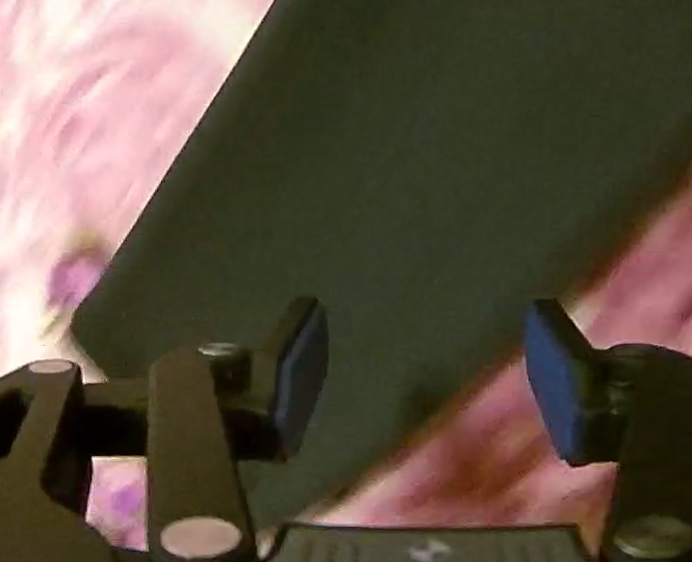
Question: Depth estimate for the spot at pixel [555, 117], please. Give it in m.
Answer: About 0.214 m

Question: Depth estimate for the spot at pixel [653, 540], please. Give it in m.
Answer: About 0.064 m

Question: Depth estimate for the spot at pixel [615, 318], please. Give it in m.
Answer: About 0.213 m

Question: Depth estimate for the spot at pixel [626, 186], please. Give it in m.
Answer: About 0.208 m

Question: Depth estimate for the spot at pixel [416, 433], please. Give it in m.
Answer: About 0.232 m

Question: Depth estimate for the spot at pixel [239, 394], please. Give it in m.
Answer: About 0.106 m

